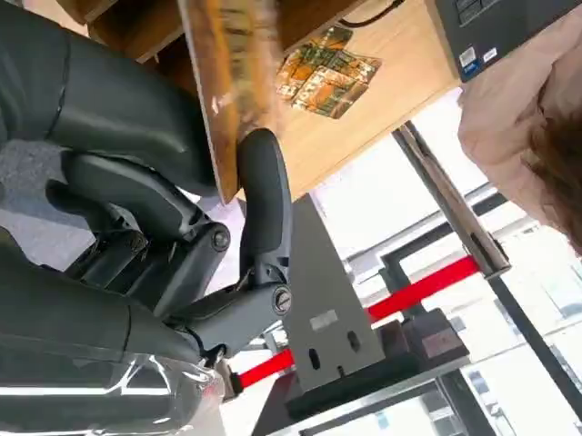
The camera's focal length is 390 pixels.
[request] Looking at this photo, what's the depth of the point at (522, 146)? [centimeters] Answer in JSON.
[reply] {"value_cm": 73.1}
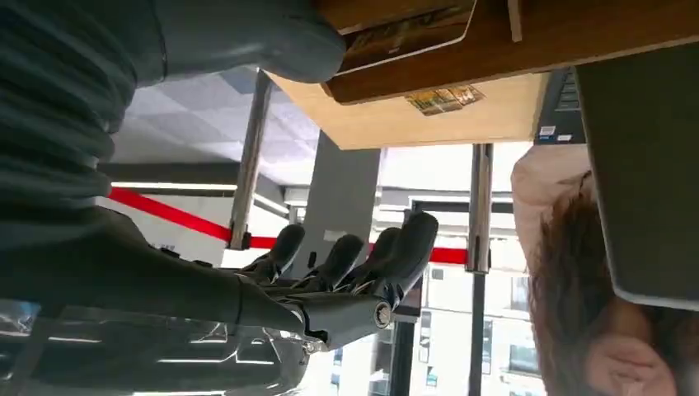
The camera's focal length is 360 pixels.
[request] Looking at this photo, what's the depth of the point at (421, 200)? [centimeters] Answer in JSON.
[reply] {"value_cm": 333.3}
